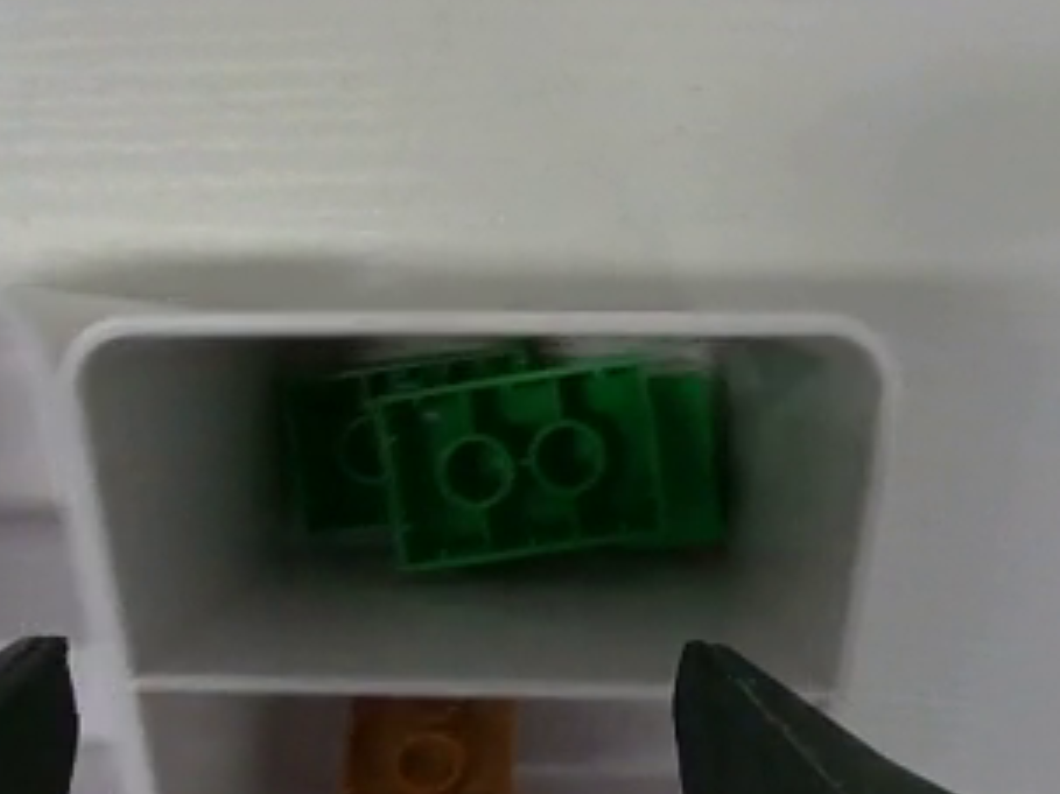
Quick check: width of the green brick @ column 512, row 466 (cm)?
roughly 3.1 centimeters
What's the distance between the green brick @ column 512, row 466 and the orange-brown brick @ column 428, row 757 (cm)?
roughly 5.7 centimeters
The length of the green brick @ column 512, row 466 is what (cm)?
roughly 4.7 centimeters
